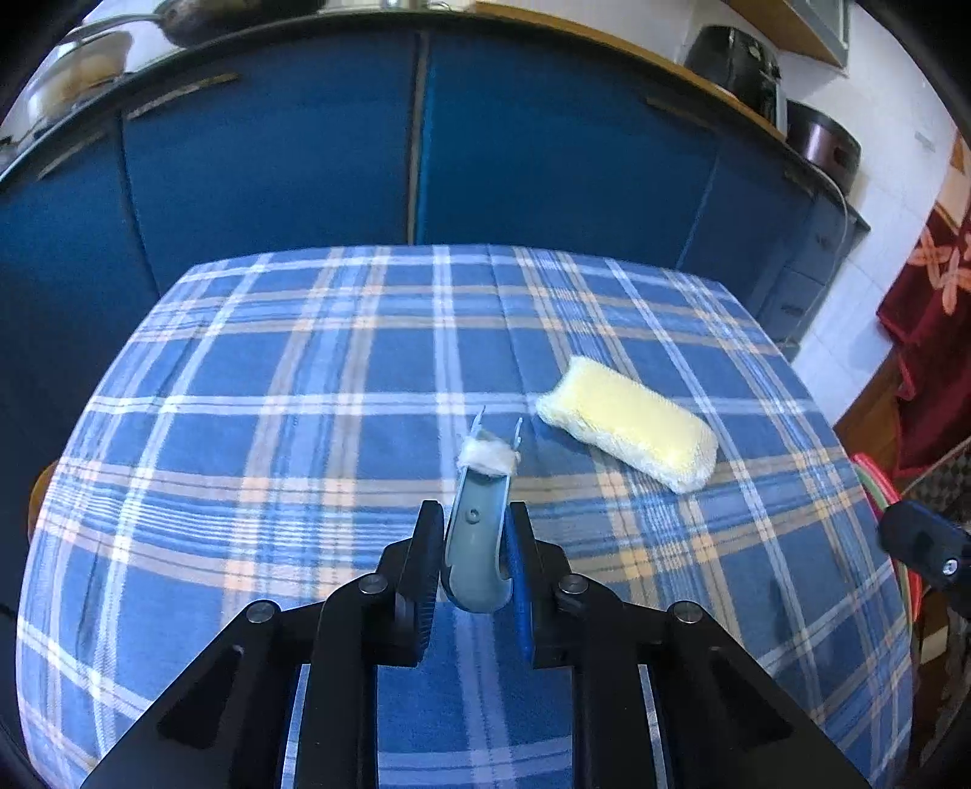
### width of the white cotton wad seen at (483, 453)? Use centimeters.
2.0

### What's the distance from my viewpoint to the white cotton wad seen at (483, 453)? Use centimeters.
13.1

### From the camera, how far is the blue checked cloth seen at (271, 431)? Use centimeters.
15.4

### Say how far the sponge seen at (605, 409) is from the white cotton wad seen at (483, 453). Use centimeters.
5.9

